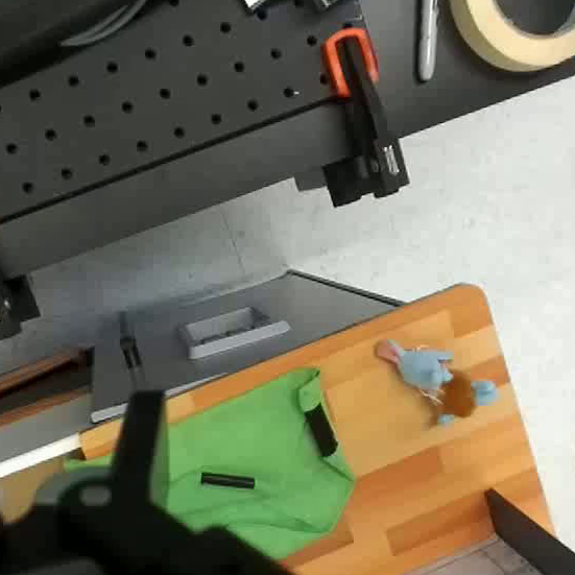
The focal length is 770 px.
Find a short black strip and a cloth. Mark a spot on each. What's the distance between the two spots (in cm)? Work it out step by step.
Short black strip: pixel (316, 415), depth ≈ 66.6 cm
Cloth: pixel (246, 438), depth ≈ 68.5 cm
Difference in the image plane ≈ 6.5 cm
Depth difference = 68.5 - 66.6 = 1.9 cm
Straight-line distance = √(difference in the image plane² + depth difference²) = √(6.5² + 1.9²) = 6.8 cm
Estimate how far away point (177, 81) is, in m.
0.51
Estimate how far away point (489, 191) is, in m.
1.29
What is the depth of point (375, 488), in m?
0.71
